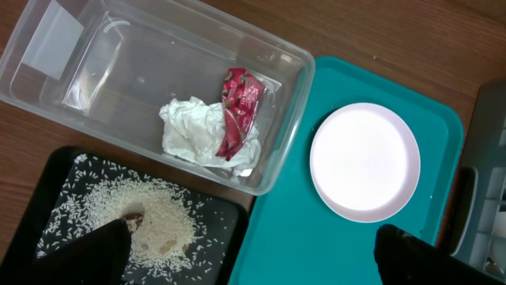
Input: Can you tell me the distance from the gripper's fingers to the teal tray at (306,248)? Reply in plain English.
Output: The distance separating the teal tray at (306,248) from the fingertips is 34 centimetres.
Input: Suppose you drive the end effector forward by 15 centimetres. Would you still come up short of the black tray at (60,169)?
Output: yes
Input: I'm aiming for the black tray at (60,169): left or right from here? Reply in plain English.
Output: Aligning the TCP with the black tray at (60,169) requires a shift to the left.
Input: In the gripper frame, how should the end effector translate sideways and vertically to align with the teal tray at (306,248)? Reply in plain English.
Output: The alignment correction needed for the teal tray at (306,248) in gripper coordinates is 8 centimetres right and 25 centimetres down.
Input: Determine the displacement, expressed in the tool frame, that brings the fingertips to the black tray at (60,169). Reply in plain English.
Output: Using the gripper's own axes, the move from the fingertips to the black tray at (60,169) is 27 centimetres left, 11 centimetres down and 23 centimetres forward.
